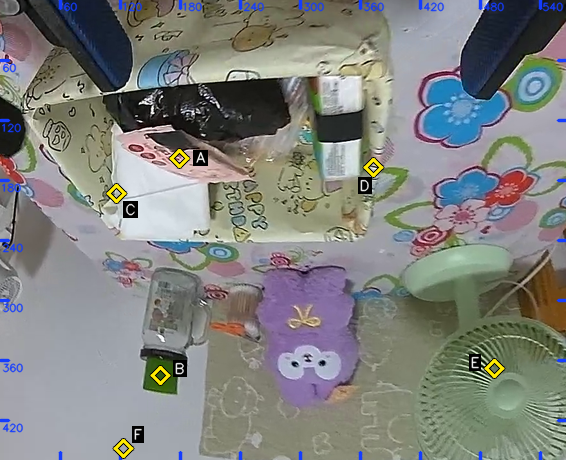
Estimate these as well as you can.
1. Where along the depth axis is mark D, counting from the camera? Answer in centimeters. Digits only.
21.8
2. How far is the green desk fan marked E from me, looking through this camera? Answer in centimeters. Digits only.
38.5
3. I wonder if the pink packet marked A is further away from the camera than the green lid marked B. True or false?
False.
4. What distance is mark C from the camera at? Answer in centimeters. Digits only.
26.8
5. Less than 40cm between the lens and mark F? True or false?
False.
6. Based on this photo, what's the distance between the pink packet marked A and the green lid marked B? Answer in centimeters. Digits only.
42.8
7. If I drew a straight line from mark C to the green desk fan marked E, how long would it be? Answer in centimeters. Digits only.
42.0
